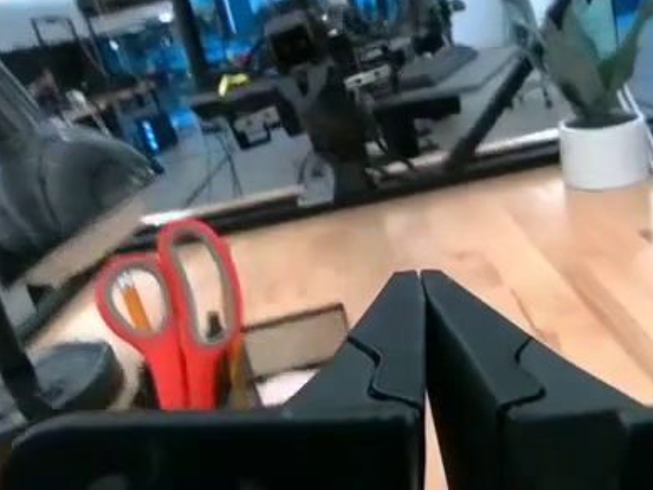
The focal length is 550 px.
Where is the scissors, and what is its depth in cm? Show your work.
Position in the image: (190, 356)
Edges: (147, 254), (229, 383)
Size in pixels = sqrt((229 - 147)**2 + (383 - 254)**2) = 153 px
Physical size ~ 7.8 cm
Distance = focal length * physical size / size in pixels = 550 * 7.8 / 153 = 28.0 cm
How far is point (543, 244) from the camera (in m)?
0.535
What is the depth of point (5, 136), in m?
0.339
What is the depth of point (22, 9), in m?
4.469
